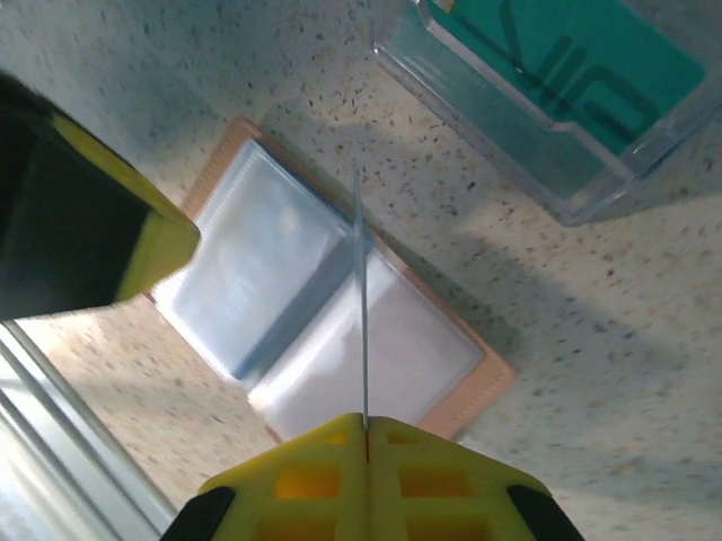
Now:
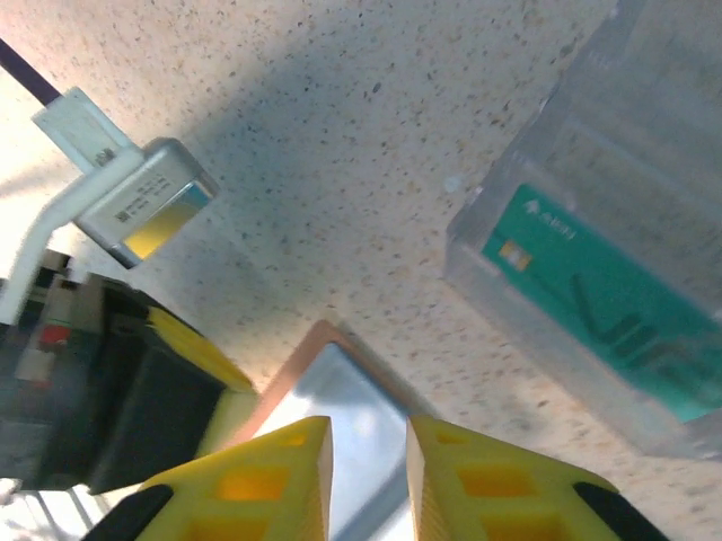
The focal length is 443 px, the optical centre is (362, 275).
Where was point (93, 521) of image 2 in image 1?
[21, 362]
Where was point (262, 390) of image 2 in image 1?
[180, 205]
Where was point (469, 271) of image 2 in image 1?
[398, 45]
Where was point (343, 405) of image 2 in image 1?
[267, 201]
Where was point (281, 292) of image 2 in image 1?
[194, 93]
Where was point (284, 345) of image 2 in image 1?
[202, 153]
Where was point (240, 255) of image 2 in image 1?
[145, 54]
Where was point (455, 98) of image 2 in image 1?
out of view
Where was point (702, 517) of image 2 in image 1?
[613, 279]
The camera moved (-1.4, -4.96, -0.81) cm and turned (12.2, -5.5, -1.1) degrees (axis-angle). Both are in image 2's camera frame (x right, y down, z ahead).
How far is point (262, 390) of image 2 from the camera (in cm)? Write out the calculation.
Match in image 1: (180, 205)
Lens distortion: small
Corrected for the turn = (180, 205) rotated by (-12.2, 5.5, 1.1) degrees = (230, 298)
Parallax in y = 298 - 390 = -92 px
Pixels from centre = 298 - 275 = 23 px
Depth = (focal length * move down - pixels from centre * move ahead) / parallax = (443 * (-4.96) - 23 * (-0.81)) / (-92) = (-2197.28 - (-18.63)) / (-92) = -2178.65 / (-92) = 23.7 cm
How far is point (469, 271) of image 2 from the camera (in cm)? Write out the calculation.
Match in image 1: (398, 45)
Lens distortion: small
Corrected for the turn = (398, 45) rotated by (-12.2, 5.5, 1.1) degrees = (440, 153)
Parallax in y = 153 - 271 = -118 px
Pixels from centre = 153 - 275 = -122 px
Depth = (focal length * move down - pixels from centre * move ahead) / parallax = (443 * (-4.96) - (-122) * (-0.81)) / (-118) = (-2197.28 - 98.82) / (-118) = -2296.1 / (-118) = 19.5 cm
